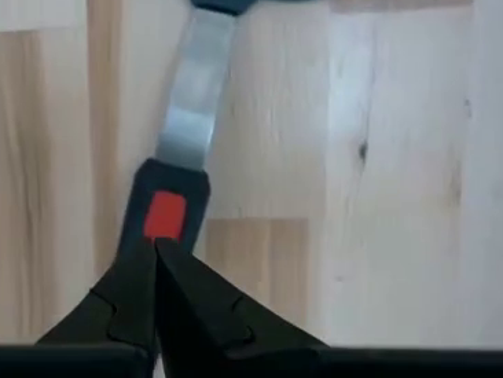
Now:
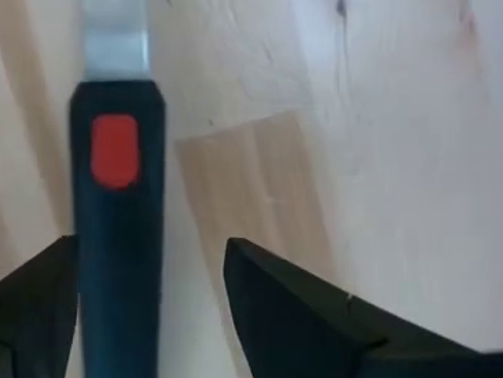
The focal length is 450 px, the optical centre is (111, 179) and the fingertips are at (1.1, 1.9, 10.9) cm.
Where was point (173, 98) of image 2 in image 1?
[216, 188]
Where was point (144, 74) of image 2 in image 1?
[201, 166]
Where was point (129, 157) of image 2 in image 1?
[175, 224]
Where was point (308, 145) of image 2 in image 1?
[310, 246]
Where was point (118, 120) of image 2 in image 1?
[172, 195]
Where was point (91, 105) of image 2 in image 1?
[154, 178]
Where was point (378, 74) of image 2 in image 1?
[378, 209]
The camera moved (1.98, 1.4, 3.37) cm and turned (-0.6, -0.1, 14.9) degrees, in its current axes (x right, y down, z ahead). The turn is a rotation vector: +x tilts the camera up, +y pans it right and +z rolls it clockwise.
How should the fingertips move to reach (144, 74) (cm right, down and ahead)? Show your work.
Match in image 1: (201, 166)
Lens distortion: small
Without the rotation = (201, 166) rotated by (0.6, 0.1, -14.9) degrees = (195, 138)
Disparity in y = 138 - 74 = 64 px
Pixels from centre = 138 - 179 = -41 px
Depth = (focal length * move down - pixels from centre * move ahead) / disparity = (450 * 1.4 - (-41) * 3.37) / 64 = (630 - (-138.17)) / 64 = 768.17 / 64 = 12.0 cm
Right of the camera = (x - centre x) * depth / focal length = (144 - 111) * 12.0 / 450 = 0.9 cm
Down from the camera = (y - centre y) * depth / focal length = (74 - 179) * 12.0 / 450 = -2.8 cm
Offset = (right, down, depth) - fingertips = (0.9, -2.8, 12.0) - (1.1, 1.9, 10.9) = (-0.2, -4.7, 1.1) cm
Would the fingertips close on that exact spot? no
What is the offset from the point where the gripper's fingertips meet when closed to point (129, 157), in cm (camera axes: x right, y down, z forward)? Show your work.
Match in image 1: (175, 224)
Lens distortion: small
Without the rotation = (175, 224) rotated by (0.6, 0.1, -14.9) degrees = (185, 201)
Disparity in x = 185 - 129 = 56 px
Pixels from centre = 185 - 111 = 74 px
Depth = (focal length * move right - pixels from centre * move ahead) / disparity = (450 * 1.98 - 74 * 3.37) / 56 = (891 - 249.38) / 56 = 641.62 / 56 = 11.5 cm
Right of the camera = (x - centre x) * depth / focal length = (129 - 111) * 11.5 / 450 = 0.5 cm
Down from the camera = (y - centre y) * depth / focal length = (157 - 179) * 11.5 / 450 = -0.6 cm
Offset = (right, down, depth) - fingertips = (0.5, -0.6, 11.5) - (1.1, 1.9, 10.9) = (-0.6, -2.5, 0.6) cm
Would the fingertips close on that exact spot? no
